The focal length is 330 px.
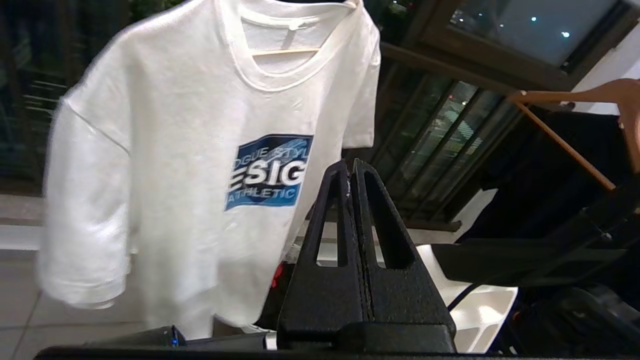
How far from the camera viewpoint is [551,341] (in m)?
0.545

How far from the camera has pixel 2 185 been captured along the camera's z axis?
1009mm

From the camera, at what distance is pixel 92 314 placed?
1.128 m

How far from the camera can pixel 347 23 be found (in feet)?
1.570

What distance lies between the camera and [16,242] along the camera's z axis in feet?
3.651

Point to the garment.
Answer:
[175,149]

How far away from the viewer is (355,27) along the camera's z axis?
1.606 ft

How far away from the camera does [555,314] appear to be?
536mm

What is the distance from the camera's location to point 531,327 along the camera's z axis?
576 millimetres
